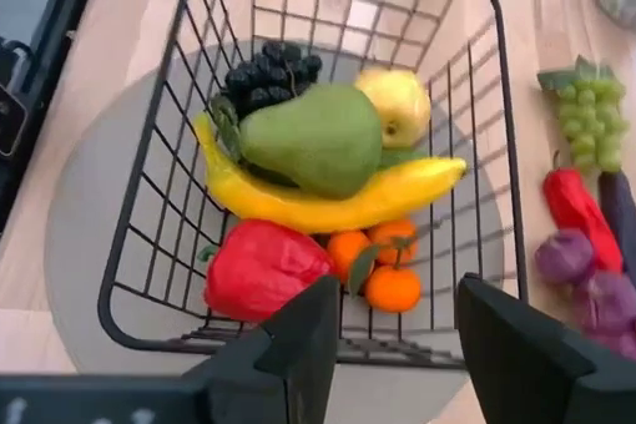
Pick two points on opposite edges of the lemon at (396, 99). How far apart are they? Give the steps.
Physical span ≈ 7.1 cm
Opposite edges: (381, 67), (417, 142)
Span in pixels = sqrt((417 - 381)^2 + (142 - 67)^2) = 83 px
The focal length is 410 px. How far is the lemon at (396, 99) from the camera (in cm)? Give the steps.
Distance from the camera = focal length * physical span / span in pixels = 410 * 7.1 / 83 = 35.1 cm
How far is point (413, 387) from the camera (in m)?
0.324
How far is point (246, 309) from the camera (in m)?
0.255
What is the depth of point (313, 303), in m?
0.084
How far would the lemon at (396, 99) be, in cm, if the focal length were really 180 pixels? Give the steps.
Distance from the camera = focal length * physical span / span in pixels = 180 * 7.1 / 83 = 15.4 cm
